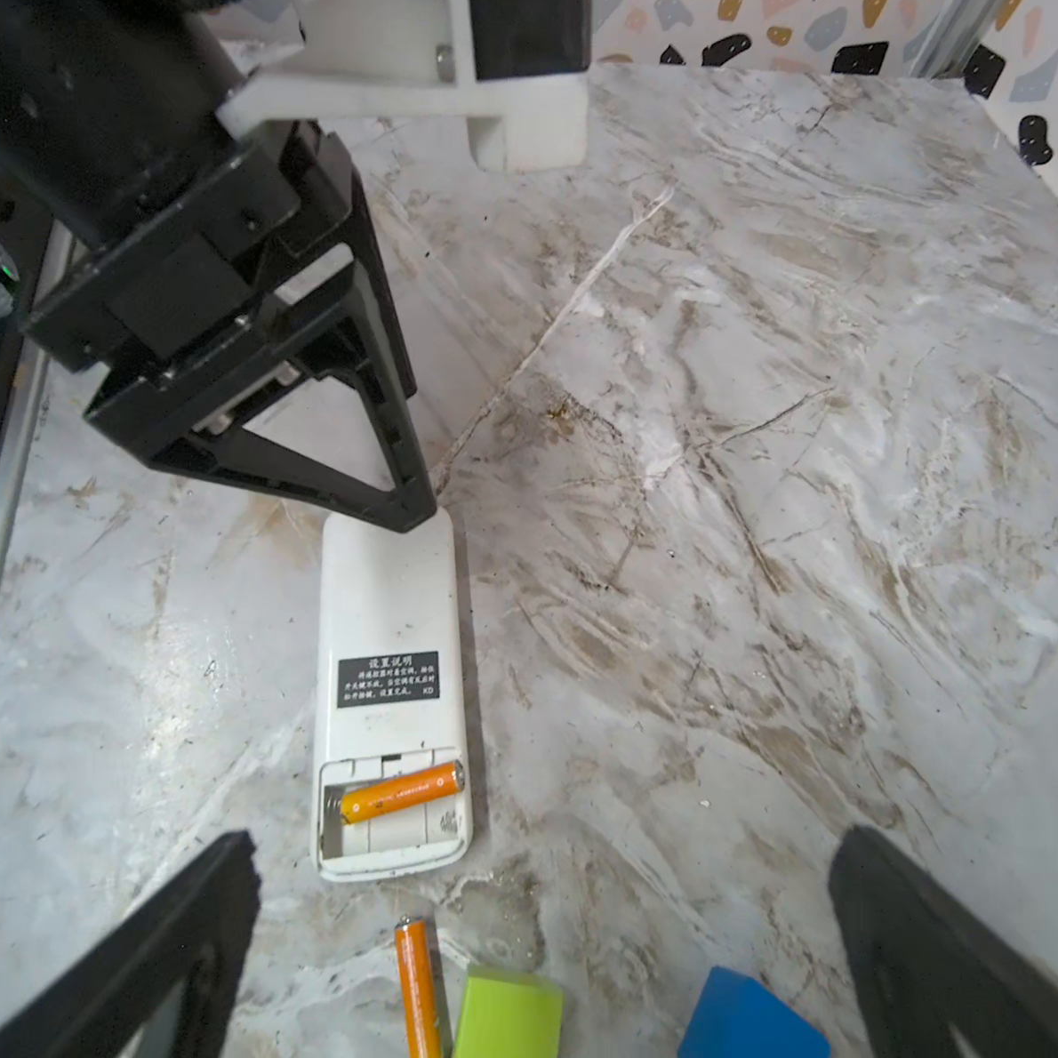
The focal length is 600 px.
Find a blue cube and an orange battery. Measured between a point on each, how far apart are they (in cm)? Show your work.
Blue cube: pixel (741, 1022), depth ≈ 18.3 cm
Orange battery: pixel (428, 785), depth ≈ 20.9 cm
Gap across the image ≈ 11.6 cm
Depth gap = 20.9 − 18.3 = 2.6 cm
Distance = √(gap across the image² + depth gap²) = √(11.6² + 2.6²) = 11.9 cm
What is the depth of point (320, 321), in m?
0.136
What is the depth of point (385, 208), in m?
0.373
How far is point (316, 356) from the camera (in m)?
0.148
